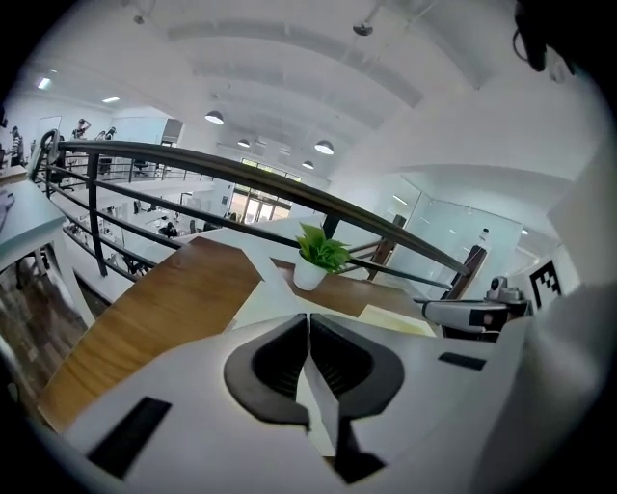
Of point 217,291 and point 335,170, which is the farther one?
point 335,170

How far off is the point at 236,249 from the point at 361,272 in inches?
96.28

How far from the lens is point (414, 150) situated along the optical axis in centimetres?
199.3

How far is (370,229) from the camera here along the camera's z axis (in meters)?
0.616

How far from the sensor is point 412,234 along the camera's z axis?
66.4 centimetres

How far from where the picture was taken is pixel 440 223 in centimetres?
293.7

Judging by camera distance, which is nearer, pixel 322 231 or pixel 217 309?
pixel 217 309

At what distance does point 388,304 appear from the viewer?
20.14 inches

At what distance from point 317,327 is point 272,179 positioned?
49.5 cm

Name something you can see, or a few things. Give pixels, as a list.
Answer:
- paper (274, 288)

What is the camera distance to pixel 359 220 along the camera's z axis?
58.1cm

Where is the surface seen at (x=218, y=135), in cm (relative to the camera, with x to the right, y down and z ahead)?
(-315.5, -389.3, 397.5)

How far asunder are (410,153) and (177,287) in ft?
10.984

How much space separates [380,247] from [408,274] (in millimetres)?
1739

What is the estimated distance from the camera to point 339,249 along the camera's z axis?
0.390 meters

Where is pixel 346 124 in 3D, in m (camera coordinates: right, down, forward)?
(1.125, -3.436, 3.397)

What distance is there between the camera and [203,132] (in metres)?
3.525

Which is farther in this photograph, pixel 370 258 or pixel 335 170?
pixel 335 170
